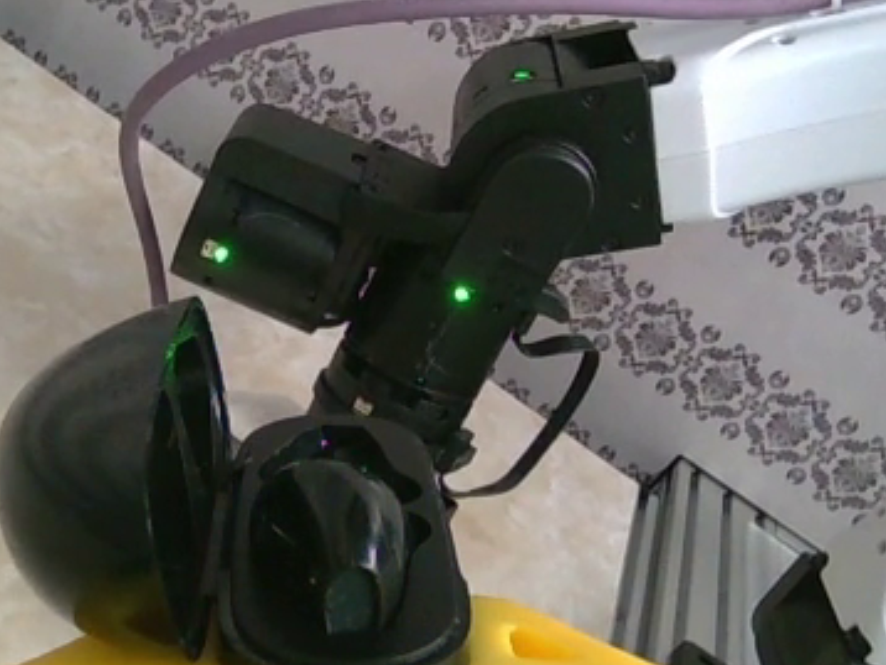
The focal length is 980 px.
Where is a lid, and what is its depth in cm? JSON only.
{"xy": [112, 453], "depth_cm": 7.3}
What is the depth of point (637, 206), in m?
0.309
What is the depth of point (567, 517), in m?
0.641
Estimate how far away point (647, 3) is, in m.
0.312
